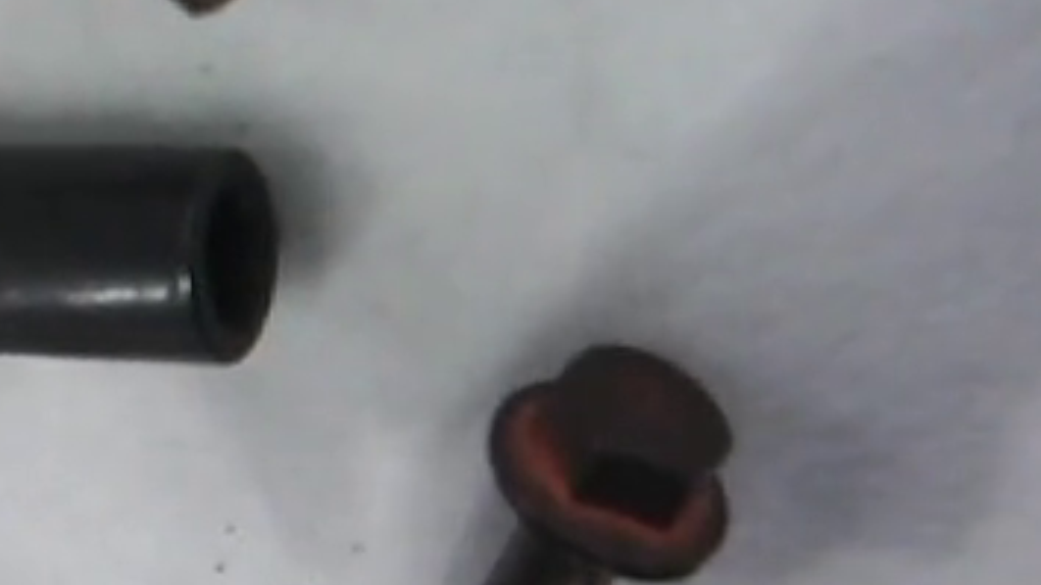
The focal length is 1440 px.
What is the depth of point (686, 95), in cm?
11.3
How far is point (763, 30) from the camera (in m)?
0.11
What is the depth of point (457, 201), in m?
0.12
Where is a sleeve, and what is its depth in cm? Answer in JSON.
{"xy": [45, 248], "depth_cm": 11.4}
